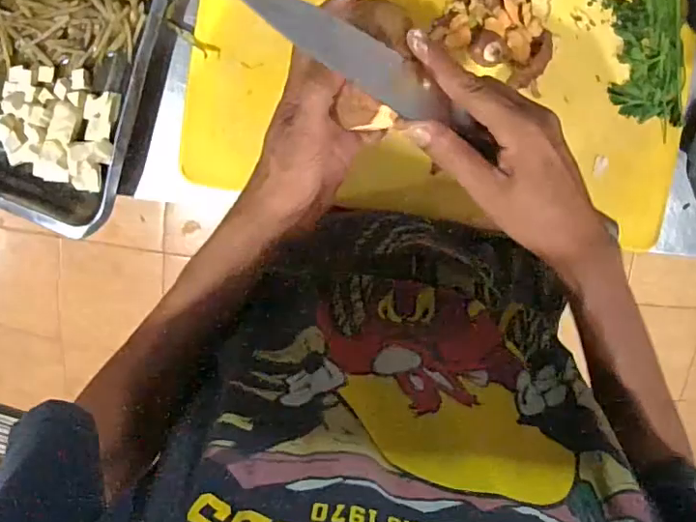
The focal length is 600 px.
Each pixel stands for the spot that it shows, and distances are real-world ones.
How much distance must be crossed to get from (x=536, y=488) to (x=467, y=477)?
0.123 ft

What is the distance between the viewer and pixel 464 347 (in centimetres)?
35.7

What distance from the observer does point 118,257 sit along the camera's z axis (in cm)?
149.9

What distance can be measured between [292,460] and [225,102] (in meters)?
0.326

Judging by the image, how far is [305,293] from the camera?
1.253 feet

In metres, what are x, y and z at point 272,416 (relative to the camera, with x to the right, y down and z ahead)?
(-0.037, 0.077, 0.287)

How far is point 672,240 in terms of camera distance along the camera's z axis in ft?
1.745

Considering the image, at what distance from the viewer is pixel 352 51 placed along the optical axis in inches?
12.08

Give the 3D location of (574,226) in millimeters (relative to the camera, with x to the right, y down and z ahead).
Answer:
(135, -19, 335)

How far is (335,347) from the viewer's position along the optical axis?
0.344 m

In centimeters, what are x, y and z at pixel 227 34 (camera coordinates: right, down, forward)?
(-10.2, -18.7, 46.2)

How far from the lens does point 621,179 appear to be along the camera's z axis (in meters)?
0.497

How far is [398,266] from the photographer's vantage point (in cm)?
41.8

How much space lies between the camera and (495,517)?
24.1 cm
